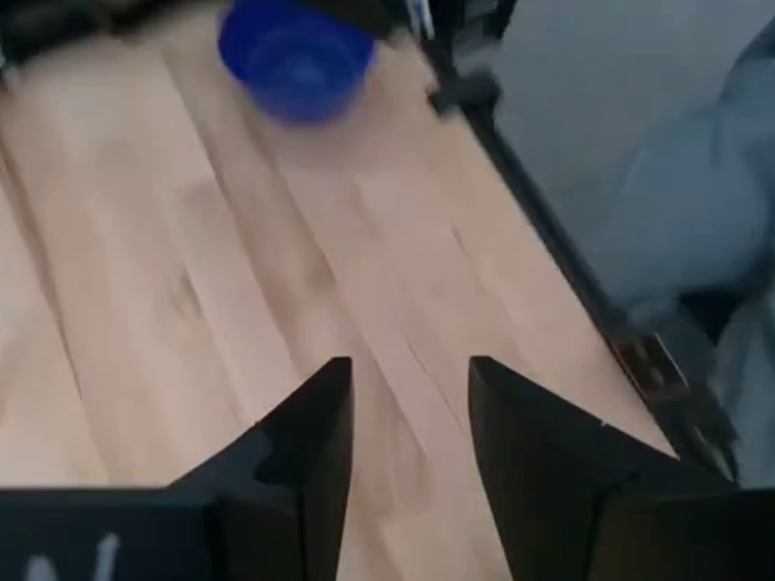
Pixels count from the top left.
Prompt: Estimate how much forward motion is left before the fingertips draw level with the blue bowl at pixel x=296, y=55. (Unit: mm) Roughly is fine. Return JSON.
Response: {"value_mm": 365}

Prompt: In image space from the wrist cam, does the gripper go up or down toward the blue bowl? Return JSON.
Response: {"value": "up"}

